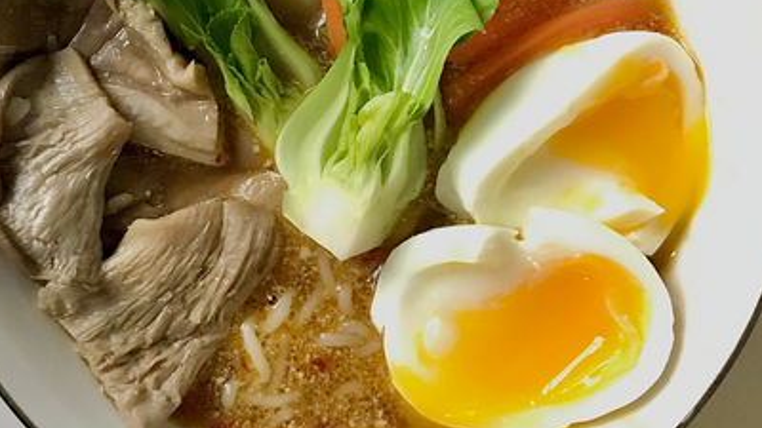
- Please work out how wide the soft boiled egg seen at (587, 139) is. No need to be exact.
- About 4 cm
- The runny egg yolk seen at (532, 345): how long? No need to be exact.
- About 5 cm
